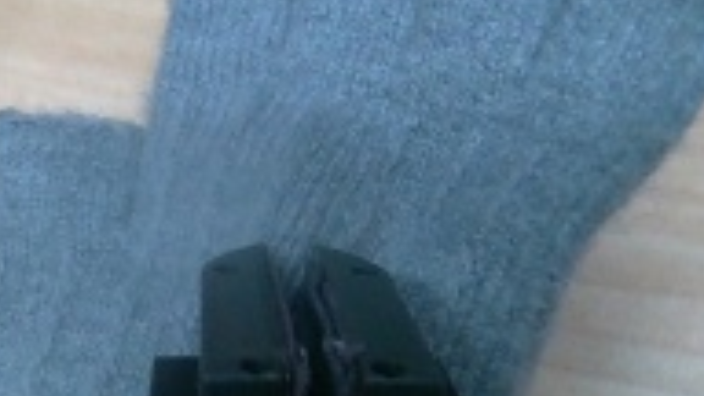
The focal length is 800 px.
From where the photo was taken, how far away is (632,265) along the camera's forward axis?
0.149 metres

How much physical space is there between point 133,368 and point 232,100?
0.039m

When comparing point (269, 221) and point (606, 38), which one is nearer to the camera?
point (269, 221)

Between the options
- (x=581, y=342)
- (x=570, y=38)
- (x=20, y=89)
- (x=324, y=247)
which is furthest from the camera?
(x=20, y=89)

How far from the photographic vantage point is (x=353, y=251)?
0.322 feet

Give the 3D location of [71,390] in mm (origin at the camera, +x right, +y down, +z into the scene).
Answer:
(-36, 25, 98)

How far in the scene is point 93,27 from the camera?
191 millimetres

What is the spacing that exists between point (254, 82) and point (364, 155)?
0.068 feet

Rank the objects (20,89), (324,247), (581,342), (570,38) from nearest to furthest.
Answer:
(324,247), (570,38), (581,342), (20,89)

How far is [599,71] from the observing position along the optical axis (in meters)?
0.120

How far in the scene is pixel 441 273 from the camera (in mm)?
101

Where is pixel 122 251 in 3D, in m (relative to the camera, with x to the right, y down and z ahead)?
(-0.031, 0.007, 0.105)

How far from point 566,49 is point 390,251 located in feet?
0.136

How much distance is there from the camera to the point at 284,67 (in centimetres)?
11.2

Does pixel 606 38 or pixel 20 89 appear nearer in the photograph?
pixel 606 38

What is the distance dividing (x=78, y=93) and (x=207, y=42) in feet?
0.240

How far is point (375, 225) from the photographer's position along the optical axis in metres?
0.100

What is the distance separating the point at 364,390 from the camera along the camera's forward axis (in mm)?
71

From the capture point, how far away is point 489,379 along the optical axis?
99 mm

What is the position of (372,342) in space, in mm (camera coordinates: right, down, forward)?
(2, 14, 78)

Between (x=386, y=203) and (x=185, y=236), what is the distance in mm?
26
